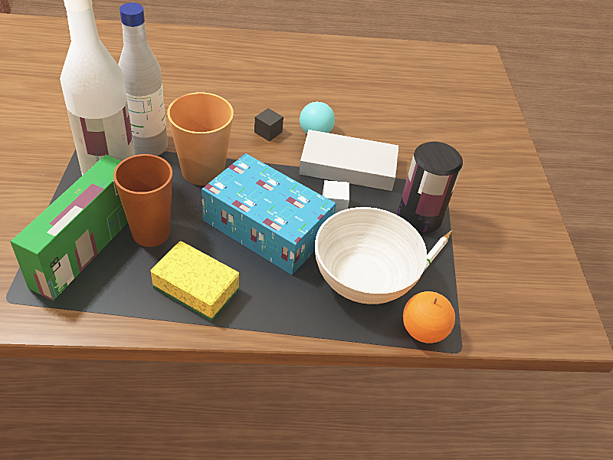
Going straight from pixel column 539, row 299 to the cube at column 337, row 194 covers 31 centimetres.
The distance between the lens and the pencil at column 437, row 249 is 91 centimetres.
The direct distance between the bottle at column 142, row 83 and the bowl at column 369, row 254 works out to 39 centimetres.
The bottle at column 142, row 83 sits 90 centimetres from the camera.
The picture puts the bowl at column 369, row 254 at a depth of 90 centimetres.
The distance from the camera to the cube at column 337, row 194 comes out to 93 centimetres.
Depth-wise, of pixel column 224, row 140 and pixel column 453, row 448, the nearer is pixel column 224, row 140.
